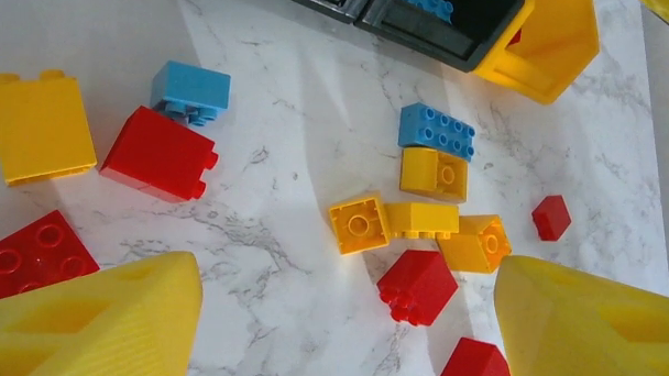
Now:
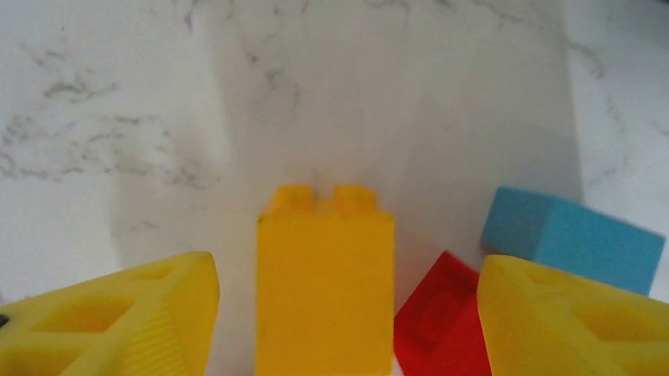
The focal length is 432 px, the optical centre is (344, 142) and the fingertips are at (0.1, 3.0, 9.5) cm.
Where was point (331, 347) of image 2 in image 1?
[53, 153]
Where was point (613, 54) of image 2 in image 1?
[205, 2]
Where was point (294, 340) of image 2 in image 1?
[26, 153]
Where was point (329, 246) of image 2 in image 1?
[37, 97]
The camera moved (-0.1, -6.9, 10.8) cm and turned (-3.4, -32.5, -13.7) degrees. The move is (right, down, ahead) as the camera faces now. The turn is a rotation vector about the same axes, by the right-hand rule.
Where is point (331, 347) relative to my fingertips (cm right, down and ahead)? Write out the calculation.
In image 1: (53, 153)
Lens distortion: small
With the camera's turn undone = (53, 153) rotated by (3.4, 32.5, 13.7) degrees = (338, 96)
Parallax in y = 96 - 347 = -251 px
Pixels from centre = 96 - 142 = -46 px
Depth = (focal length · move down - pixels from centre · move ahead) / parallax = (432 · (-6.9) - (-46) · 10.8) / (-251) = (-2980.8 - (-496.8)) / (-251) = -2484 / (-251) = 9.9 cm
Right of the camera = (x - centre x) · depth / focal length = (331 - 344) · 9.9 / 432 = -0.3 cm
Down from the camera = (y - centre y) · depth / focal length = (347 - 142) · 9.9 / 432 = 4.7 cm
From the fingertips = (right, down, depth) - fingertips = (-0.3, 4.7, 9.9) - (0.1, 3.0, 9.5) = (-0.4, 1.7, 0.4) cm
Would the fingertips close on that exact spot? maybe
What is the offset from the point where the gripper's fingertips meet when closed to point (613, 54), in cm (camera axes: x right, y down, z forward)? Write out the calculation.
In image 1: (205, 2)
Lens distortion: small
With the camera's turn undone = (205, 2) rotated by (3.4, 32.5, 13.7) degrees = (497, -28)
Parallax in x = 497 - 613 = -116 px
Pixels from centre = 497 - 344 = 153 px
Depth = (focal length · move right - pixels from centre · move ahead) / parallax = (432 · (-0.1) - 153 · 10.8) / (-116) = (-43.2 - 1652.4) / (-116) = -1695.6 / (-116) = 14.6 cm
Right of the camera = (x - centre x) · depth / focal length = (613 - 344) · 14.6 / 432 = 9.1 cm
Down from the camera = (y - centre y) · depth / focal length = (54 - 142) · 14.6 / 432 = -3.0 cm
From the fingertips = (right, down, depth) - fingertips = (9.1, -3.0, 14.6) - (0.1, 3.0, 9.5) = (9.0, -6.0, 5.1) cm
Would the fingertips close on that exact spot? no
